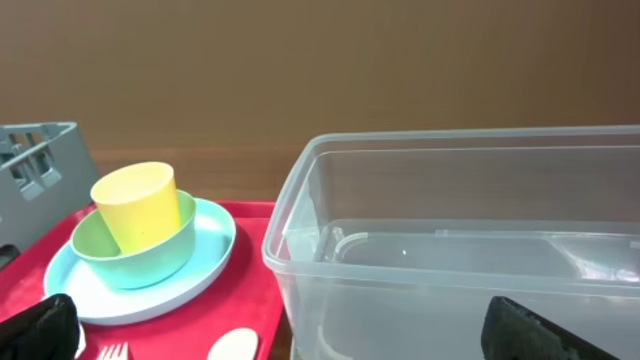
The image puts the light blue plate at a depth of 14.5 inches.
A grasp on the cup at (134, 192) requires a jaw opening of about 2.6 inches.
